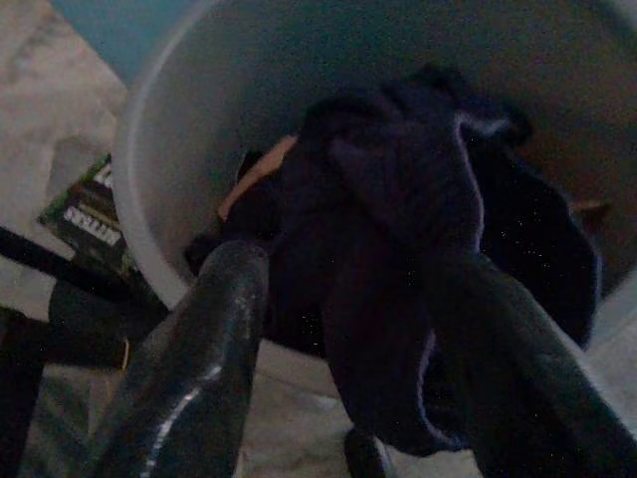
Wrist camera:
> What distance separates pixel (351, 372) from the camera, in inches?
5.4 in
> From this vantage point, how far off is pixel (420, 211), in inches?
5.8 in
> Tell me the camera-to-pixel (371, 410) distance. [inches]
4.9 in
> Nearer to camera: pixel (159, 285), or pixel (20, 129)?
pixel (159, 285)
